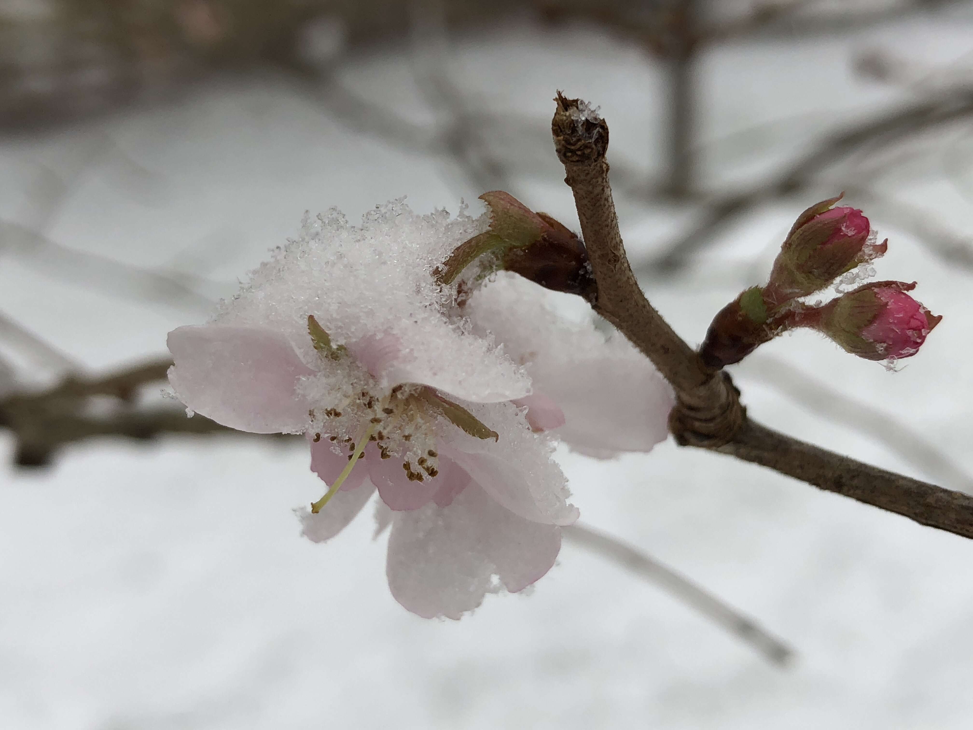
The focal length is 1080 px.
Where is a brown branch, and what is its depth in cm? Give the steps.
Location: (622, 283)
Endpoints: (558, 96), (712, 438)
Size in pixels = √((712 - 558)² + (438 - 96)²) = 375 px
Physical size ≈ 3.0 cm
Distance = focal length × physical size / size in pixels = 1080 × 3.0 / 375 = 8.6 cm
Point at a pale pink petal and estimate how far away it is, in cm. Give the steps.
Location: (577, 369)
Endpoints: (483, 287), (659, 441)
Size in pixels = √((659 - 483)² + (441 - 287)²) = 234 px
Physical size ≈ 2.1 cm
Distance = focal length × physical size / size in pixels = 1080 × 2.1 / 234 = 9.7 cm
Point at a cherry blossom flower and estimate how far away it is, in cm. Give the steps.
Location: (421, 397)
Endpoints: (231, 300), (577, 510)
Size in pixels = √((577 - 231)² + (510 - 300)²) = 405 px
Physical size ≈ 3.3 cm
Distance = focal length × physical size / size in pixels = 1080 × 3.3 / 405 = 8.8 cm
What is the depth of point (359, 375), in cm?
8.7
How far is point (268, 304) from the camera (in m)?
0.085
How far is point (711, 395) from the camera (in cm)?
9.4
